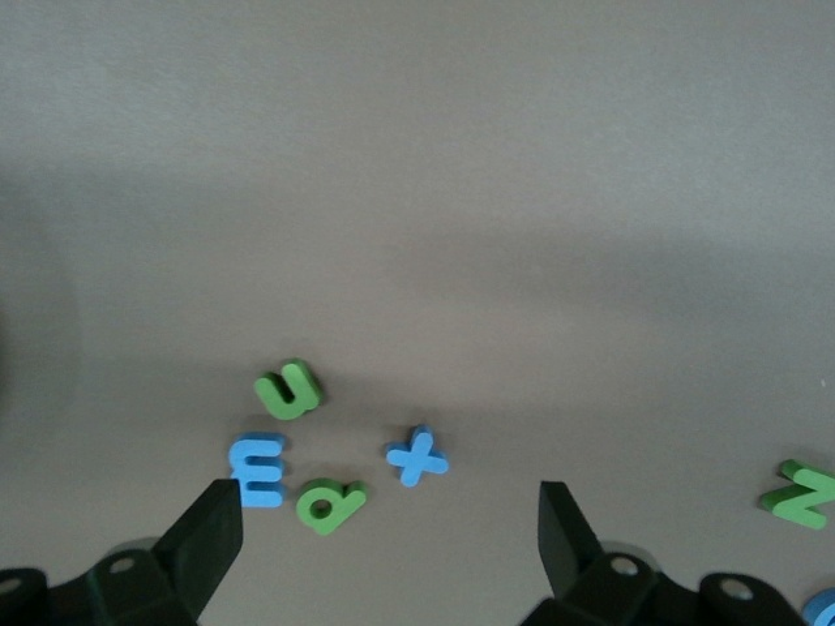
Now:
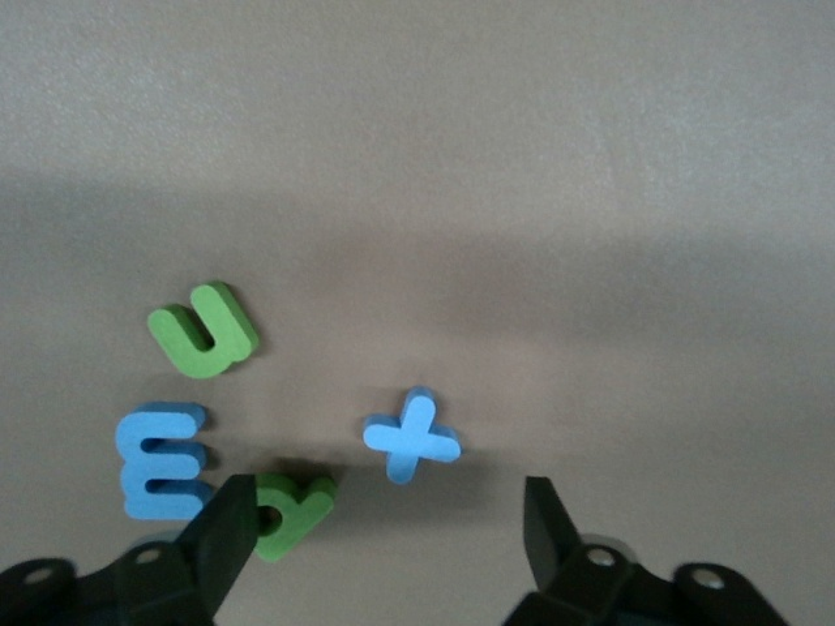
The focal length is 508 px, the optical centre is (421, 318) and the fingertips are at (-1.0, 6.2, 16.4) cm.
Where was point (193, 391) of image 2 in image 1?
[279, 426]
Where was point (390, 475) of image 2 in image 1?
[403, 481]
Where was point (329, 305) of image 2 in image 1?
[367, 374]
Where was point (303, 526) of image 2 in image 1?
[345, 512]
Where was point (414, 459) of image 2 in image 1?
[418, 472]
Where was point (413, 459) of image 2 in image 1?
[417, 471]
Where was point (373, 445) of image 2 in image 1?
[392, 462]
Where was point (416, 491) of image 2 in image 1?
[421, 490]
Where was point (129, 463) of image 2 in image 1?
[236, 471]
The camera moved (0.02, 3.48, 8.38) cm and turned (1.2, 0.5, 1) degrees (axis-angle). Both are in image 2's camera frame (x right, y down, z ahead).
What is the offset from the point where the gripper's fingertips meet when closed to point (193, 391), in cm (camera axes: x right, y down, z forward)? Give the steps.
Same point in image 1: (279, 426)
Lens distortion: small
With the camera's turn undone = (279, 426) rotated by (-1.2, -0.5, -1) degrees = (276, 440)
Shift in x = 276 − 193 = 83 px
Pixels from centre = 276 − 421 = -145 px
Depth = (focal length × move right − pixels from centre × move ahead) / shift = (508 × 0.02 − (-145) × 8.38) / 83 = (10.16 − (-1215.1)) / 83 = 1225.26 / 83 = 14.8 cm
Right of the camera = (x − centre x) × depth / focal length = (193 − 421) × 14.8 / 508 = -6.6 cm
Down from the camera = (y − centre y) × depth / focal length = (391 − 318) × 14.8 / 508 = 2.1 cm
From the fingertips = (right, down, depth) − fingertips = (-6.6, 2.1, 14.8) − (-1.0, 6.2, 16.4) = (-5.6, -4.1, -1.6) cm
Between the fingers? no
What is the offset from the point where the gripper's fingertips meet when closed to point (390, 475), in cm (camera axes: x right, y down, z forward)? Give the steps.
Same point in image 1: (403, 481)
Lens distortion: small, but the shift is too small to rely on once the turn is undone
Depth ≈ 15.4 cm
Right of the camera = (x − centre x) × depth / focal length = (390 − 421) × 15.4 / 508 = -0.9 cm
Down from the camera = (y − centre y) × depth / focal length = (475 − 318) × 15.4 / 508 = 4.8 cm
From the fingertips = (right, down, depth) − fingertips = (-0.9, 4.8, 15.4) − (-1.0, 6.2, 16.4) = (0.1, -1.4, -1.0) cm
Between the fingers? maybe
